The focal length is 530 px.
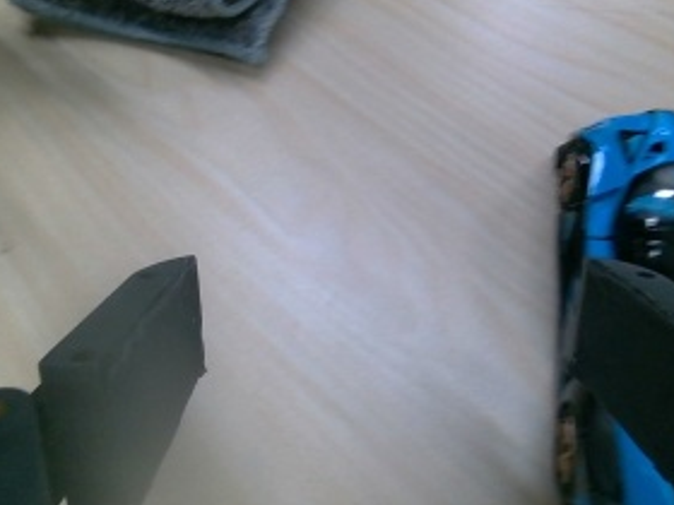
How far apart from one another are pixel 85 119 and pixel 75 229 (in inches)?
2.44

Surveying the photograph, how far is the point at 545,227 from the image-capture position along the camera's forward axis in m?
0.181

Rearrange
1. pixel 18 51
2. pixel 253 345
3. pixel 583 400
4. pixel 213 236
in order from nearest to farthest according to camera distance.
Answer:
pixel 583 400 < pixel 253 345 < pixel 213 236 < pixel 18 51

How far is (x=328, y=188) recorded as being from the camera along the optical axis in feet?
0.658

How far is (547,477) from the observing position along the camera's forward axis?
5.56 inches

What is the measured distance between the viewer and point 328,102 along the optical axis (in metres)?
0.225

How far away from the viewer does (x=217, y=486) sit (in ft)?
0.492

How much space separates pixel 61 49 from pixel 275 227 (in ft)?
0.546

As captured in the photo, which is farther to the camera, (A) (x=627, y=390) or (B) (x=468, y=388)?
(B) (x=468, y=388)

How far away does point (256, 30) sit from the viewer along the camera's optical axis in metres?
0.234

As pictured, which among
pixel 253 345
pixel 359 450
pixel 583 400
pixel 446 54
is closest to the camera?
pixel 583 400

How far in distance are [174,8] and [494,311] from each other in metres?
0.190

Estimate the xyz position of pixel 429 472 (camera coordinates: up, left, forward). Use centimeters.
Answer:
(-6.2, -2.6, 14.5)

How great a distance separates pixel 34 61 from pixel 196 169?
0.124 metres

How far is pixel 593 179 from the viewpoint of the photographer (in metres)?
0.159

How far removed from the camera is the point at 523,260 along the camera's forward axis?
0.576ft

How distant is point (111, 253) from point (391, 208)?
0.106 meters

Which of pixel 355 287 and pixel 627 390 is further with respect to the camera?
pixel 355 287

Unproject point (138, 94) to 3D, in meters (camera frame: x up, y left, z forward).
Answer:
(0.073, 0.091, 0.241)

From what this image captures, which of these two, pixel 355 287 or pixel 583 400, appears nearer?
pixel 583 400

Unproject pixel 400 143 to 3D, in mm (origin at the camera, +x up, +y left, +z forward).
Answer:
(44, -25, 208)

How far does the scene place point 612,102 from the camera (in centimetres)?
20.7

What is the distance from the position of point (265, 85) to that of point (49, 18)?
0.124m
